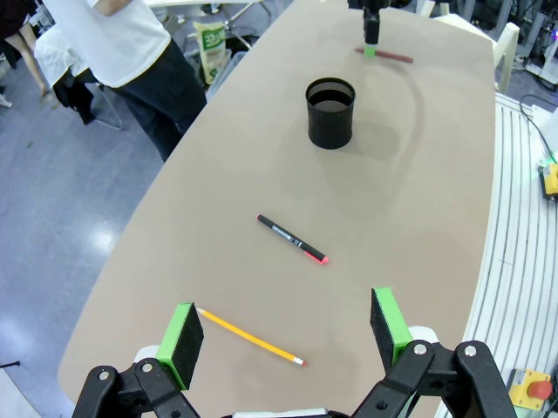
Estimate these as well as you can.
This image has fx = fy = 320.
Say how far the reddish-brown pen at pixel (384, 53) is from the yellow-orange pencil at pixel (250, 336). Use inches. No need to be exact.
~26 inches
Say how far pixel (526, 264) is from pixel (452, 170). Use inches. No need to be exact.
~12 inches
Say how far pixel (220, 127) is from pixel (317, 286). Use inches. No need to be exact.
~15 inches
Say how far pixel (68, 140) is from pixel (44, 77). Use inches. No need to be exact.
~51 inches
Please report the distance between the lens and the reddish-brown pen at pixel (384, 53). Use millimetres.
~656 millimetres
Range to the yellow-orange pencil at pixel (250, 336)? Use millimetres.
~436 millimetres
